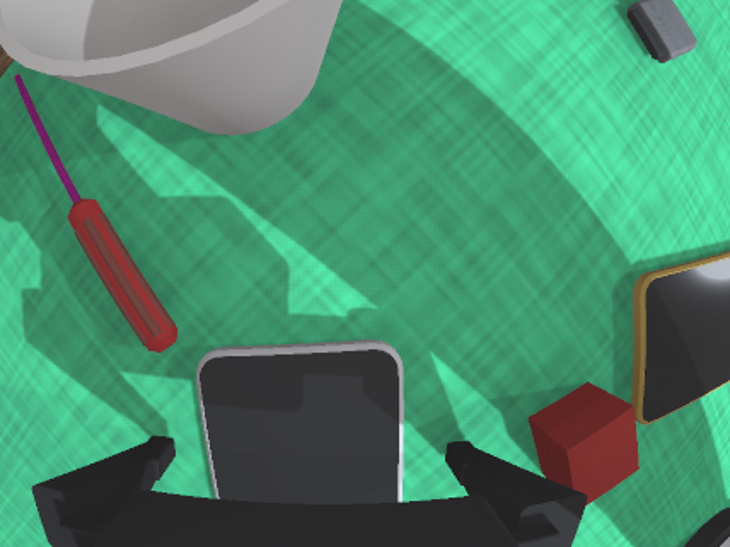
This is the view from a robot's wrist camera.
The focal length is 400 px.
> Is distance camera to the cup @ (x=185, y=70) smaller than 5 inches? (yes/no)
yes
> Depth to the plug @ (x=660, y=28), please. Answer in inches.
Maybe 5.3 inches.
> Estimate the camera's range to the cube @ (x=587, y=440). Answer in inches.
The depth is 4.6 inches.
